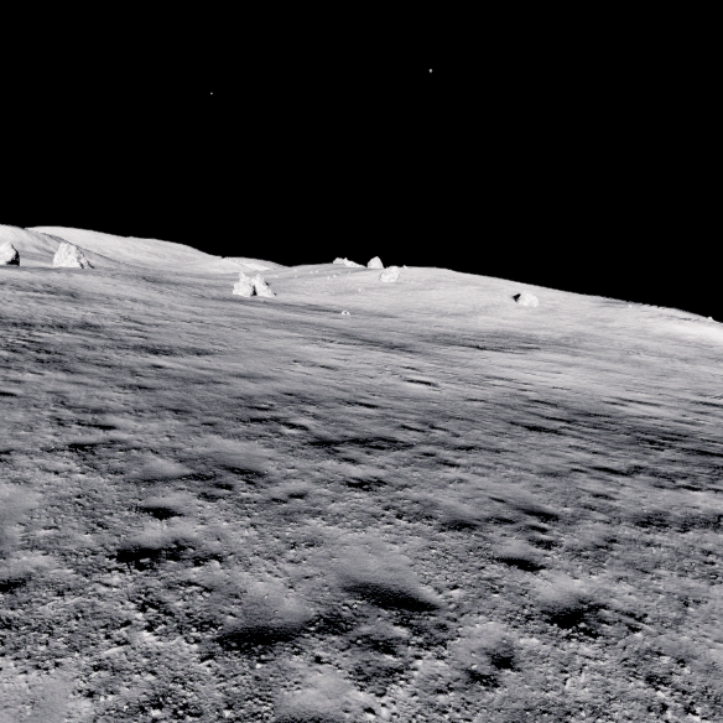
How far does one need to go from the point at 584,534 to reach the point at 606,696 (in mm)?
3550

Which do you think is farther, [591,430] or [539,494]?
[591,430]

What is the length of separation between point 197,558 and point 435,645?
3273 millimetres

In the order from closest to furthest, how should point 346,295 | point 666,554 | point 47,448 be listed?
point 666,554 < point 47,448 < point 346,295

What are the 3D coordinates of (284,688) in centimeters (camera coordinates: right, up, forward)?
(-76, -321, 377)

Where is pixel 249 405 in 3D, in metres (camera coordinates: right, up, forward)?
(-3.48, -1.38, 12.16)

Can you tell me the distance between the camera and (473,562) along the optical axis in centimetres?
609

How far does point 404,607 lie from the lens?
5.01m

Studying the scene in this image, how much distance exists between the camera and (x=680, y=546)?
24.3 feet

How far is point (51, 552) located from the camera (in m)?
5.08

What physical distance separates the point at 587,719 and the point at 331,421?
8586mm

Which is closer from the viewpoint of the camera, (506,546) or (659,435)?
(506,546)

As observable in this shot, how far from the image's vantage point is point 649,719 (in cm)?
400

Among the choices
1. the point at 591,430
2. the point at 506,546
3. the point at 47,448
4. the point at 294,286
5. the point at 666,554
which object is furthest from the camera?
the point at 294,286

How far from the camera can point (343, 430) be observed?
36.4 feet

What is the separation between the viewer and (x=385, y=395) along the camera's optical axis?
1555 centimetres

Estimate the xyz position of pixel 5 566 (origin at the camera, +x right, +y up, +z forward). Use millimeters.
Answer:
(-4426, -2550, 4756)

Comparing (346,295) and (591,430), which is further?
(346,295)

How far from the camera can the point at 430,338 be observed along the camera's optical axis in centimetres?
3534

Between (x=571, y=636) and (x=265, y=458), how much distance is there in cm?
619

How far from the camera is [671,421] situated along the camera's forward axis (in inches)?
691

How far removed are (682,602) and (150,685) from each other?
280 inches

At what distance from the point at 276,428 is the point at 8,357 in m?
11.0
